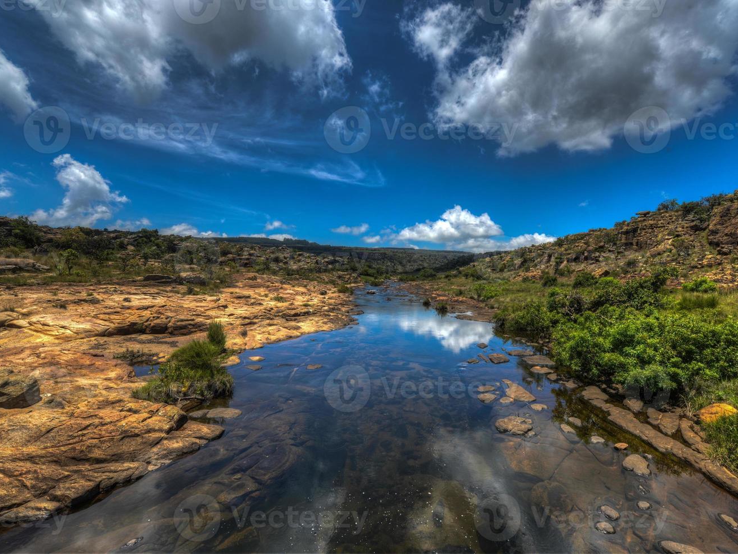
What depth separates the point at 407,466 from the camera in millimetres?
7979

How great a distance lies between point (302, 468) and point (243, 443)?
7.23 feet

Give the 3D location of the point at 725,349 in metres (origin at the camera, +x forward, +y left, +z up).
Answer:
(9.27, -12.49, -2.57)

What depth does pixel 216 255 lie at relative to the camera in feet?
207

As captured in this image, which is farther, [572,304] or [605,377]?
[572,304]

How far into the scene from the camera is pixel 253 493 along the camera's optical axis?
7.02 metres

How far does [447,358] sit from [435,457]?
930cm

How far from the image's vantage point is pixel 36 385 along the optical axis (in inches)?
351

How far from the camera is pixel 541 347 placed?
1897 cm

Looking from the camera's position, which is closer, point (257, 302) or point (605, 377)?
point (605, 377)

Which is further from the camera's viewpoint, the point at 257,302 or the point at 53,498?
the point at 257,302

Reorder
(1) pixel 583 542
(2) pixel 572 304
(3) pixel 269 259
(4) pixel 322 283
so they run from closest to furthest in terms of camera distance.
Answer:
(1) pixel 583 542 → (2) pixel 572 304 → (4) pixel 322 283 → (3) pixel 269 259

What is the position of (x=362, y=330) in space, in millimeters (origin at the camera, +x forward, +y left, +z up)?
(24470, 440, -4606)

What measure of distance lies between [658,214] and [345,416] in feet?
212

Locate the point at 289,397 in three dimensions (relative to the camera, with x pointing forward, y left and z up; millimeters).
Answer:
(12044, 3196, -4990)

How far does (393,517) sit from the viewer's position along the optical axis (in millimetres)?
6293

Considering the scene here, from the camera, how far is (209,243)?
2864 inches

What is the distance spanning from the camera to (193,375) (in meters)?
11.7

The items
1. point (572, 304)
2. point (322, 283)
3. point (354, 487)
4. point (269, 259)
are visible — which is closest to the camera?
point (354, 487)

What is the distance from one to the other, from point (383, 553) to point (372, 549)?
0.22 m

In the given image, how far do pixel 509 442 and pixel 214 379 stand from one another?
436 inches

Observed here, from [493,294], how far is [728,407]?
1322 inches

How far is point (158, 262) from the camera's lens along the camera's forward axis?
49850 mm
